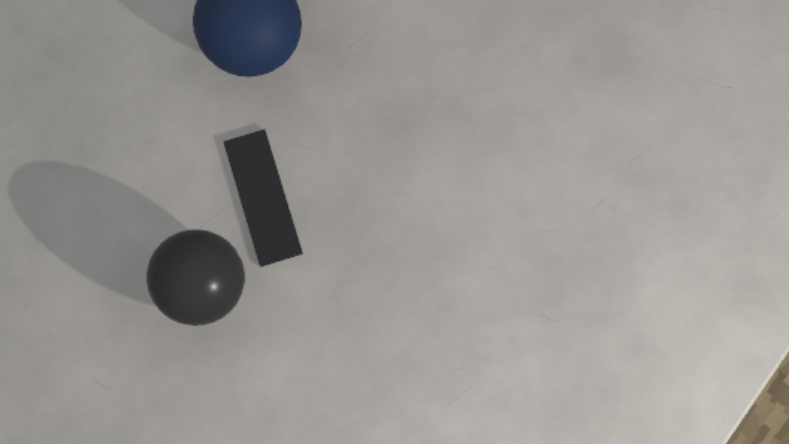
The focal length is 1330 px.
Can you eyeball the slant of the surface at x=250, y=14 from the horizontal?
23°.
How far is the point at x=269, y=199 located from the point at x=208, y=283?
8.7 cm.
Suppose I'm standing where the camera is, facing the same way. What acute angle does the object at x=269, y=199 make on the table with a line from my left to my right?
73°.
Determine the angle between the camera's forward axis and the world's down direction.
20°.
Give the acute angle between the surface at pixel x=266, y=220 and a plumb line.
90°.
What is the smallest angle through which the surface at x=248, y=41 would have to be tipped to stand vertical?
41°.
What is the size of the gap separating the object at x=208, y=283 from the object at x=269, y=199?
1.5 cm.
